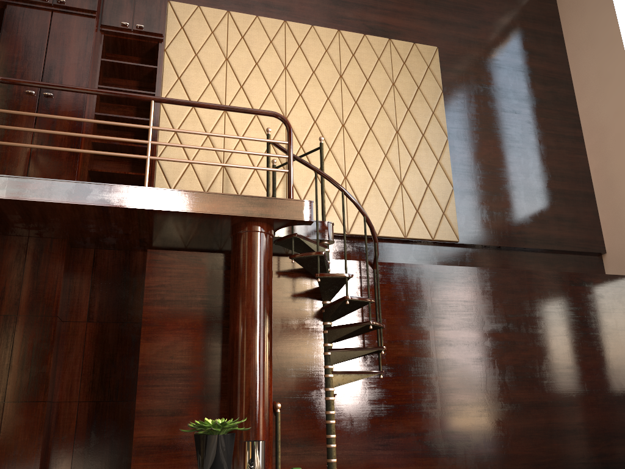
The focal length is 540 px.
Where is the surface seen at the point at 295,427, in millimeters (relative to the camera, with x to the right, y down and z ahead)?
(-123, 1415, 3977)

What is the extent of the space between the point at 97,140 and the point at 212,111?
109 cm

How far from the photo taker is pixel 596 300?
16.6ft

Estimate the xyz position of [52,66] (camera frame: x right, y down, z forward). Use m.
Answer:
(-2.13, -1.38, 4.44)

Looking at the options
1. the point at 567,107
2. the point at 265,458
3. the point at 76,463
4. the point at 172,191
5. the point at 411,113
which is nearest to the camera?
the point at 265,458

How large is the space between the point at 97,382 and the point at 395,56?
447 centimetres

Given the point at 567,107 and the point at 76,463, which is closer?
the point at 76,463

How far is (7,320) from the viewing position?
396 cm

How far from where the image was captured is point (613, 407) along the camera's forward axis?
477cm

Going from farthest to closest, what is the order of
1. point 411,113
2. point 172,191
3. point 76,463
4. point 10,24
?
point 411,113
point 10,24
point 76,463
point 172,191

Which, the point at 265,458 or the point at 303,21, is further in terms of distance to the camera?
the point at 303,21

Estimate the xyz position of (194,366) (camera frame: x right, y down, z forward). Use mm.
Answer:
(-854, 951, 3914)

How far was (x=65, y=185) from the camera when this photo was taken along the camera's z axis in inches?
141

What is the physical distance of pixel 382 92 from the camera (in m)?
5.83

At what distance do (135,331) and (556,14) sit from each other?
6418 millimetres

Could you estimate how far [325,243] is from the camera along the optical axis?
14.7ft

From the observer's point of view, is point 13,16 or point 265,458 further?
point 13,16

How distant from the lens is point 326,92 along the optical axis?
563cm

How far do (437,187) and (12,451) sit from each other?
172 inches

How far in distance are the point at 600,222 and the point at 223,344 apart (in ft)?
15.0

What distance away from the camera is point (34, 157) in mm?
4178

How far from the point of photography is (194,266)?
13.6 ft

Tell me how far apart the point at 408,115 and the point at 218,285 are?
296 cm
